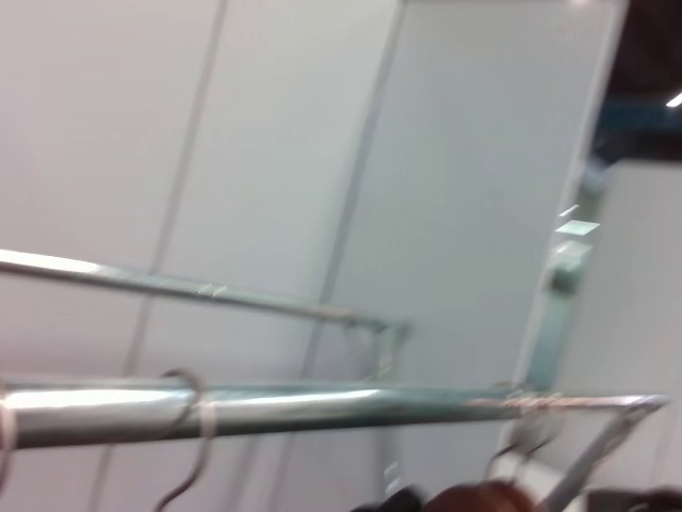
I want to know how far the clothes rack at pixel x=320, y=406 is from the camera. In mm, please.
~357 mm
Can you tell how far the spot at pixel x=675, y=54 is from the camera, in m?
~4.321 m
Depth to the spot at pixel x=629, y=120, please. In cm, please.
~477.4 cm
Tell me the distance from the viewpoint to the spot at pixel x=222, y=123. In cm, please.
~103.7 cm
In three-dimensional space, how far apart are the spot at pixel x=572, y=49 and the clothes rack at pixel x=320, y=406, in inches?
~37.6 in
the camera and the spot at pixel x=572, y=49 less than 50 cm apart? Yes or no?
no
